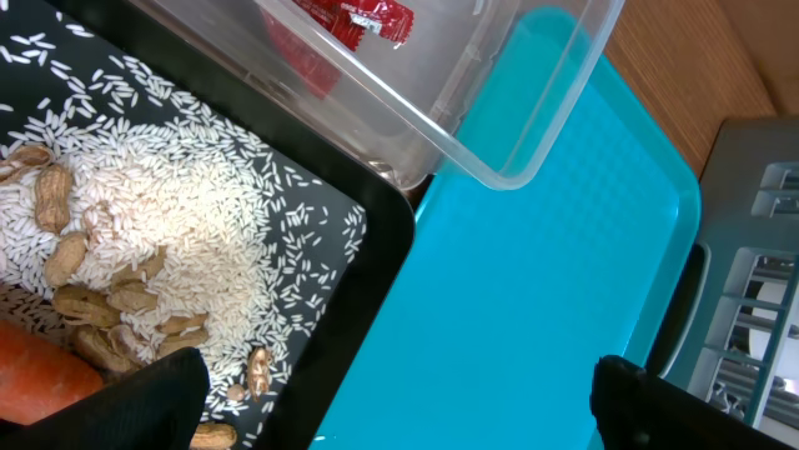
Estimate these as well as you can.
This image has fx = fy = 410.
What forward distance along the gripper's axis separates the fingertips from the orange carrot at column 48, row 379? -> 4.6 cm.
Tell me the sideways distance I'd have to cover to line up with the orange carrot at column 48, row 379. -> 14.0 cm to the left.
